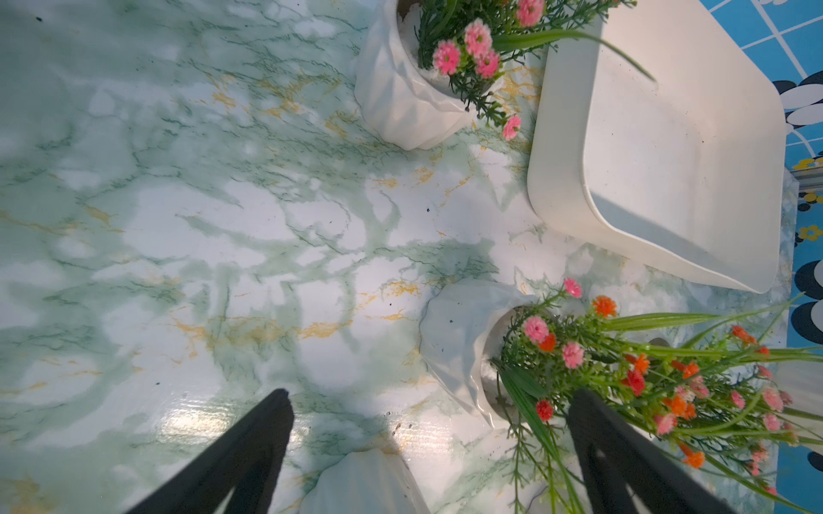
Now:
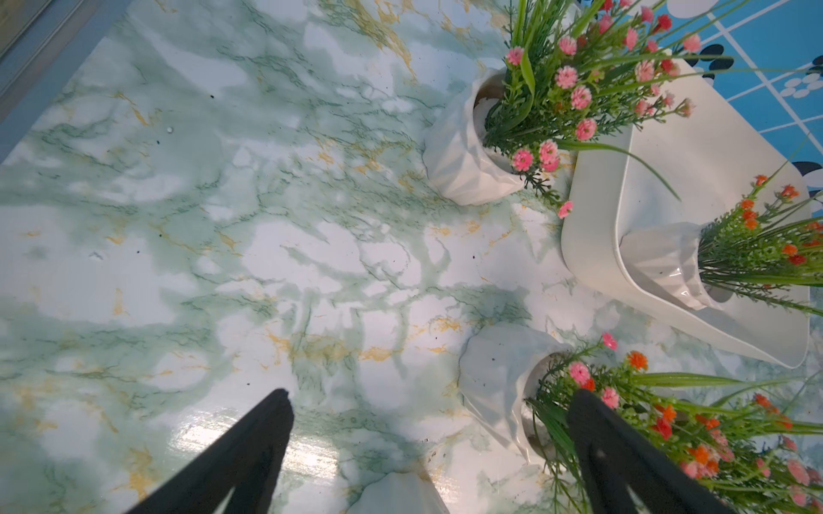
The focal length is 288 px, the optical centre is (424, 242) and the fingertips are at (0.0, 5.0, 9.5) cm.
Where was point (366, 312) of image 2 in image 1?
[301, 284]
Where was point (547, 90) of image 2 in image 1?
out of view
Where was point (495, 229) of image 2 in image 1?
[451, 176]
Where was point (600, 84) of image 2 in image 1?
out of view
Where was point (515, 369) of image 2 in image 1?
[474, 330]
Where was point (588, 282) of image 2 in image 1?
[558, 226]
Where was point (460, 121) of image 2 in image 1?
[382, 32]
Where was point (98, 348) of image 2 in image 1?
out of view
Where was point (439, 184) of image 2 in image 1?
[376, 124]
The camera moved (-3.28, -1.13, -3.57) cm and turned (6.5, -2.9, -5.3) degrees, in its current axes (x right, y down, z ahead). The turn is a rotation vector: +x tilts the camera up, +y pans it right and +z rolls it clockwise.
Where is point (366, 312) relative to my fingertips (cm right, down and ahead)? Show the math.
In image 1: (301, 284)
Lens distortion: small
With the camera's turn undone = (301, 284) rotated by (-6.5, 2.9, 5.3) degrees = (311, 306)
Disparity in x = 311 - 366 = -55 px
Pixels from centre = 311 - 424 = -113 px
Depth = (focal length * move right - pixels from centre * move ahead) / disparity = (288 * (-3.28) - (-113) * (-3.57)) / (-55) = (-944.64 - 403.41) / (-55) = -1348.05 / (-55) = 24.5 cm
Right of the camera ~ -5.0 cm
Down from the camera ~ 5.6 cm
From the fingertips = (right, down, depth) - fingertips = (-5.0, 5.6, 24.5) - (0.0, 5.0, 9.5) = (-5.0, 0.6, 15.0) cm
Between the fingers? no
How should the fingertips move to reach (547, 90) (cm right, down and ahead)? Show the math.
In image 1: out of view, so can't triangulate
Depth ~ 16.3 cm
Right of the camera ~ 6.9 cm
Down from the camera ~ -8.0 cm
From the fingertips = (right, down, depth) - fingertips = (6.9, -8.0, 16.3) - (0.0, 5.0, 9.5) = (6.9, -13.0, 6.8) cm
Between the fingers? no
